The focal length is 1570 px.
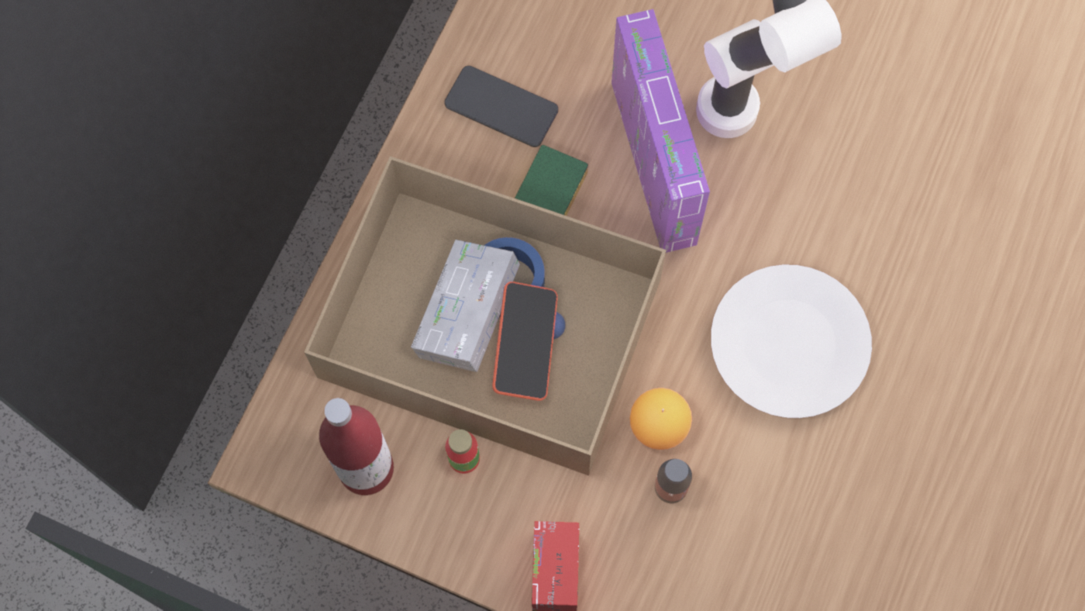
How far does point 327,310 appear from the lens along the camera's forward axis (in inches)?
82.42

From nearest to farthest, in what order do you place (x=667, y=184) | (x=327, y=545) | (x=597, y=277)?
(x=667, y=184) → (x=597, y=277) → (x=327, y=545)

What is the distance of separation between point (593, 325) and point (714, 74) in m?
0.385

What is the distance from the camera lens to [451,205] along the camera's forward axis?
7.331 ft

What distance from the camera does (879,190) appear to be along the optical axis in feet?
7.431

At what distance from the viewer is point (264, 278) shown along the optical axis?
302.9 centimetres

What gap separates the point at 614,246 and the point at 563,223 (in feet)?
0.253

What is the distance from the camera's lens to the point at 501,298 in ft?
6.970

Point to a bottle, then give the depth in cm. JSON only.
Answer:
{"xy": [463, 451], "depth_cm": 204.3}

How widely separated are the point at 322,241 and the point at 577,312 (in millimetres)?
993

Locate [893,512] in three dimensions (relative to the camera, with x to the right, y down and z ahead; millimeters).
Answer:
(471, 279, 2114)

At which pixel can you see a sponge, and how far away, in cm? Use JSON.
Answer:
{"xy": [552, 181], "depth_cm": 223.9}

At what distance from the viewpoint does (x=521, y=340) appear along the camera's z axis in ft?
6.909

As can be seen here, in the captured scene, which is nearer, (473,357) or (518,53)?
(473,357)

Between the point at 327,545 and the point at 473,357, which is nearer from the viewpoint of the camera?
the point at 473,357

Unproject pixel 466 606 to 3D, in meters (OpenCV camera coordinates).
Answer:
(-0.138, 0.543, 2.835)

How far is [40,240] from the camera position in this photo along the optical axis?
6.811ft

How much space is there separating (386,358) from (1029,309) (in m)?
0.903

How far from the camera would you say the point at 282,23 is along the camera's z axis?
2591 mm
